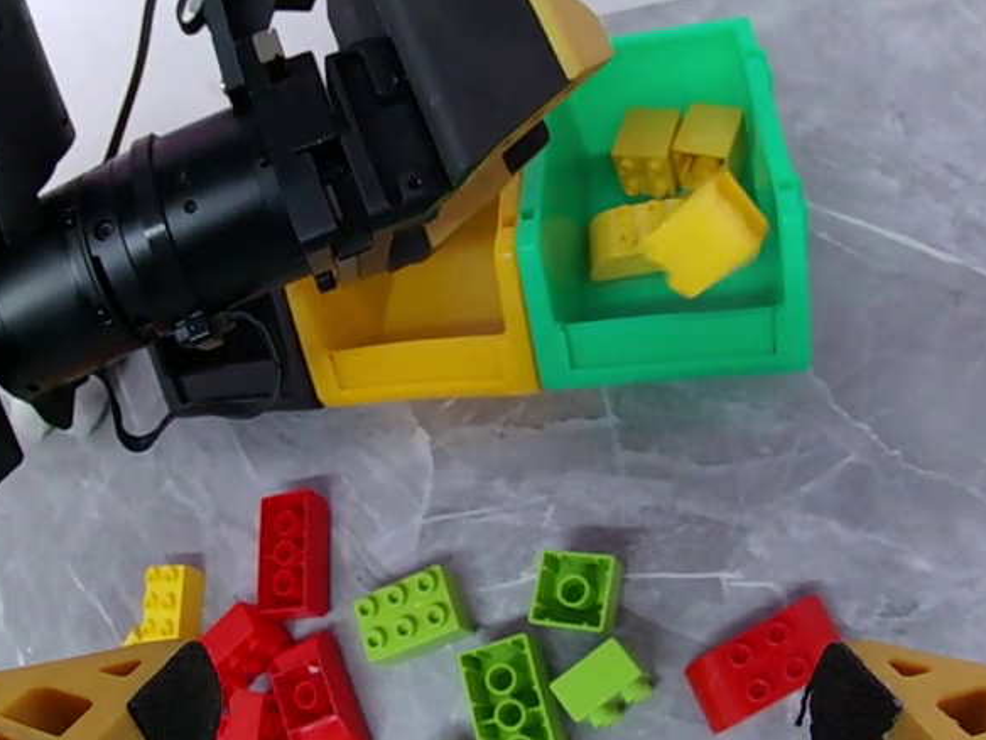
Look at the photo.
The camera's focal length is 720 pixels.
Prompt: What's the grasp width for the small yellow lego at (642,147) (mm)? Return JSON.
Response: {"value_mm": 31}

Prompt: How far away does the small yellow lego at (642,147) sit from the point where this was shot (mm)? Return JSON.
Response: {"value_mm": 367}

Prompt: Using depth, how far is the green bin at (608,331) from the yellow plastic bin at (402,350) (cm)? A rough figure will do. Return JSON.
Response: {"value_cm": 10}

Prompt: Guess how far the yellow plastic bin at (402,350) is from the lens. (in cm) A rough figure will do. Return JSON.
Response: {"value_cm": 34}

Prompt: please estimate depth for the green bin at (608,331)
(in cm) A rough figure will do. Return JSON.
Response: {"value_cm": 30}

